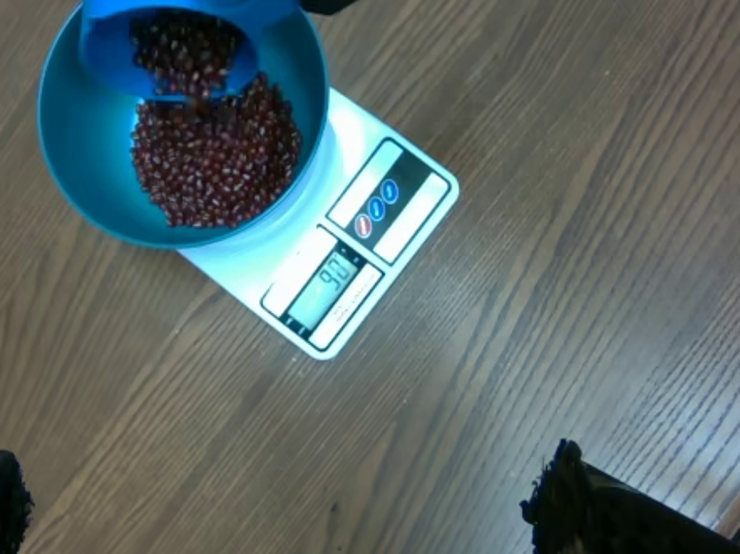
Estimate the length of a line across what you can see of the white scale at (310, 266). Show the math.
Real span: about 15.1 cm
Opposite edges: (253, 310), (394, 131)
Span in the image = sqrt((394 - 253)^2 + (310 - 131)^2) = 228 px
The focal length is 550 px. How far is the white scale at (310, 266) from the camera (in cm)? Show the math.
Distance from the camera = focal length * real span / span in the image = 550 * 15.1 / 228 = 36.4 cm
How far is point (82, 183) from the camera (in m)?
0.322
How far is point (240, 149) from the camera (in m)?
0.344
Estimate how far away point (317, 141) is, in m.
0.285
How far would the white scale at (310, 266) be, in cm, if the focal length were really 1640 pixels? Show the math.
Distance from the camera = focal length * real span / span in the image = 1640 * 15.1 / 228 = 108.6 cm
